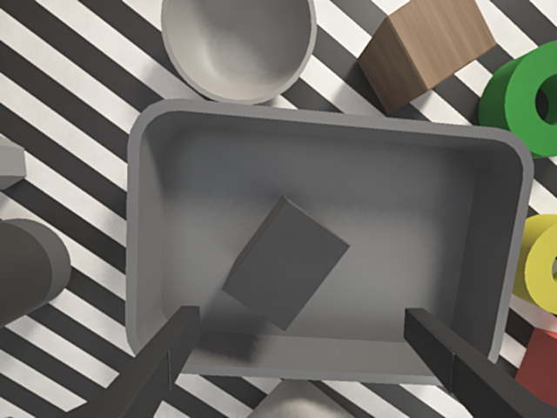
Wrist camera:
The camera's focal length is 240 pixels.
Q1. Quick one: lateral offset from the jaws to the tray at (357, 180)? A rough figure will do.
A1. Best guess: 45 millimeters to the right.

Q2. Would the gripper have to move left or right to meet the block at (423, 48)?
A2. Right!

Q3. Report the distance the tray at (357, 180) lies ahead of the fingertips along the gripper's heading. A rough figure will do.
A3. Roughly 73 millimeters ahead of the tips.

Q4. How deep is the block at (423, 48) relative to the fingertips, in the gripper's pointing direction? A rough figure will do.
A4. 32 millimeters forward.

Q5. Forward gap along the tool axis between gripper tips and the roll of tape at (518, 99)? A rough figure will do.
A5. About 59 millimeters, forward only.

